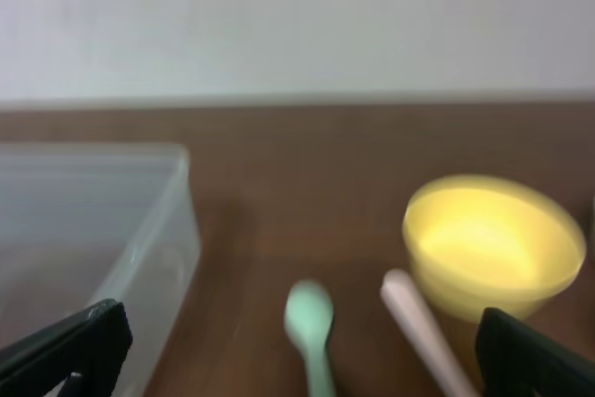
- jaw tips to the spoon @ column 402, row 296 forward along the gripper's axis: 0.15 meters
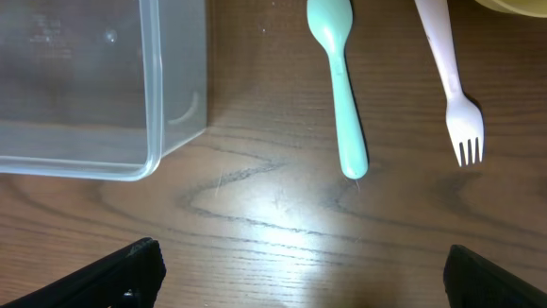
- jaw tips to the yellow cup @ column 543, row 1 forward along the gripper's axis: 0.16 meters
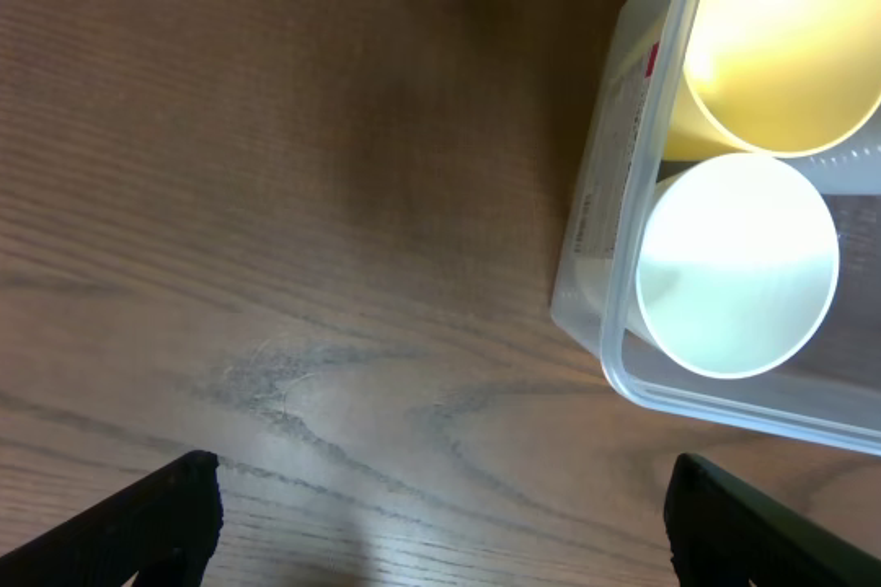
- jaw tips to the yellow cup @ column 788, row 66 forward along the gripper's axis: 0.17 meters
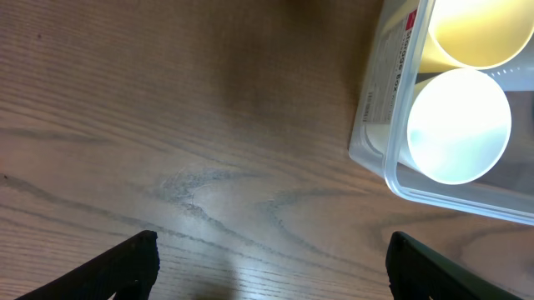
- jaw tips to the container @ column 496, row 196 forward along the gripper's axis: 0.17 meters
